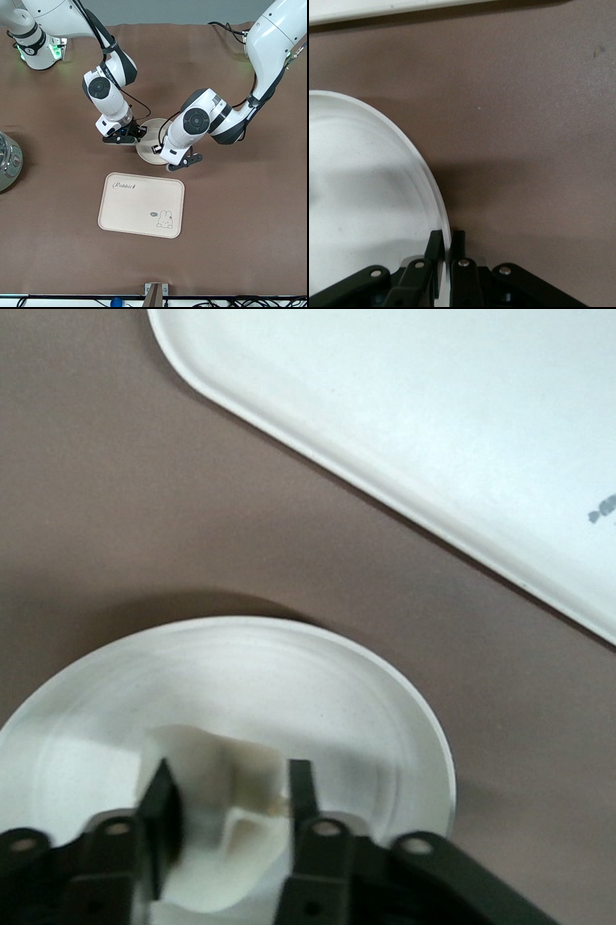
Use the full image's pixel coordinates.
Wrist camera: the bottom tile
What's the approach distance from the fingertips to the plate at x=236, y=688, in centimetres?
about 4.3 cm
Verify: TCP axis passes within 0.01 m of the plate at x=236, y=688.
no
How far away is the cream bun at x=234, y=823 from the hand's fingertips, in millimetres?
about 27 mm
